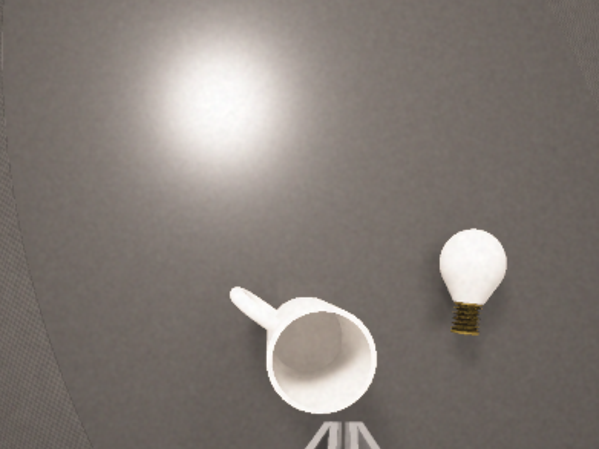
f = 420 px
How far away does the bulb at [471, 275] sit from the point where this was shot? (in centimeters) about 30.4 centimeters
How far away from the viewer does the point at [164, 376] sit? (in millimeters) about 327 millimeters
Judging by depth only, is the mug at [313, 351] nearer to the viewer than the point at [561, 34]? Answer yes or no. yes
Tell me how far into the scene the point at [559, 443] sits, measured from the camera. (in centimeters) about 34.2 centimeters
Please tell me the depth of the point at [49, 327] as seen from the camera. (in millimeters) about 323 millimeters
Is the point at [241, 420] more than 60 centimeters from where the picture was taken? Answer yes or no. no
